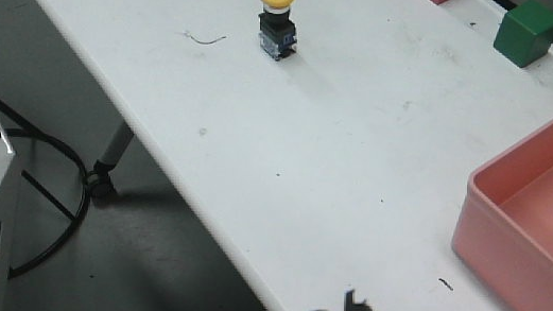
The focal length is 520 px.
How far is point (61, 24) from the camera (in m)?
0.611
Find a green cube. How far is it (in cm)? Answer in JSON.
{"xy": [530, 27], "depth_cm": 58.6}
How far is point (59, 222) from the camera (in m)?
1.280
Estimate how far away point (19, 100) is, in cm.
147.1
